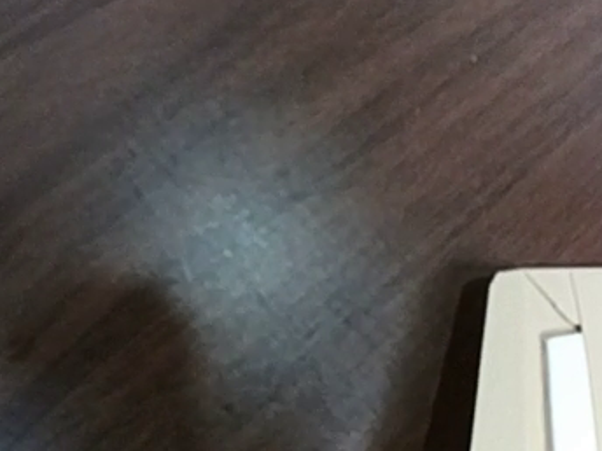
distance camera the spot at (431, 336)
(Unit: centimetres)

about 13.3 centimetres

The spot at (569, 357) is how far from the camera in centimetres?

about 14.0 centimetres

Distance from camera: which is greater, the spot at (135, 339) or the spot at (588, 207)?

the spot at (588, 207)

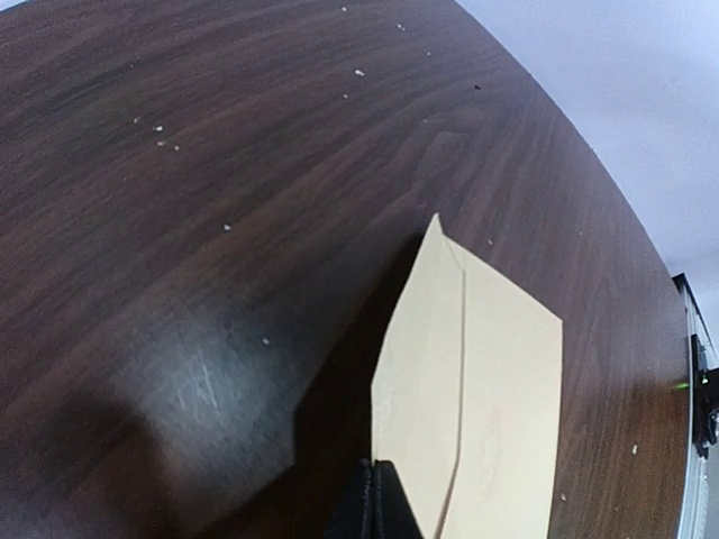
distance camera the spot at (533, 88)
(Unit: centimetres)

about 40.4 centimetres

The spot at (299, 14) is how far from the camera in centimetres?

about 21.5 centimetres

Distance from camera: which is greater, the spot at (372, 20) or the spot at (39, 321)?

the spot at (372, 20)

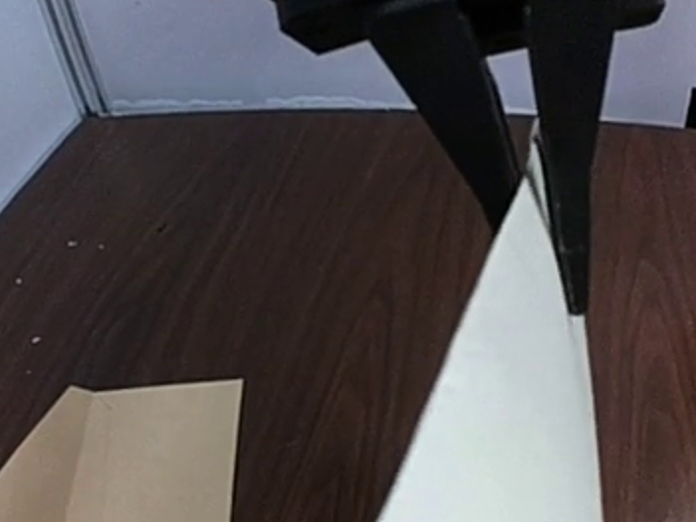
distance camera the spot at (68, 153)
(Unit: centimetres)

about 70.1 centimetres

The spot at (18, 177) is how far from the camera in centimetres?

about 69.5 centimetres

Distance from camera: which is greater, the spot at (437, 96) or the spot at (74, 84)?

the spot at (74, 84)

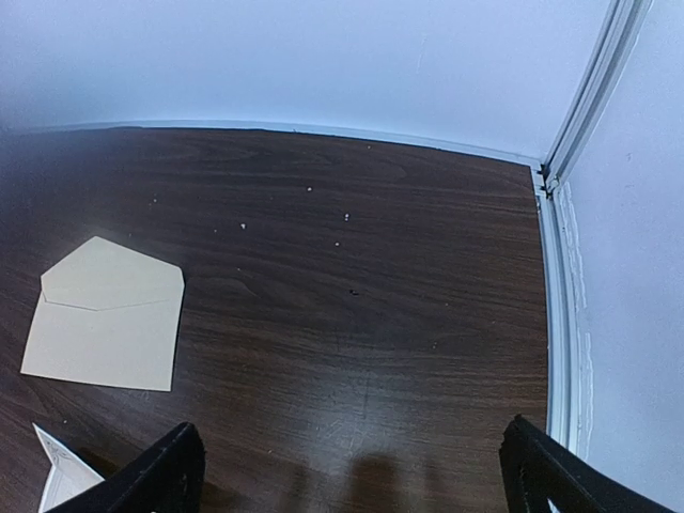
distance camera the spot at (461, 494)
(Unit: centimetres)

about 23.7 centimetres

The spot at (370, 401) is how far from the camera in centimetres?

about 28.4 centimetres

Distance from camera: which is greater, the spot at (544, 34) or the spot at (296, 41)?

the spot at (296, 41)

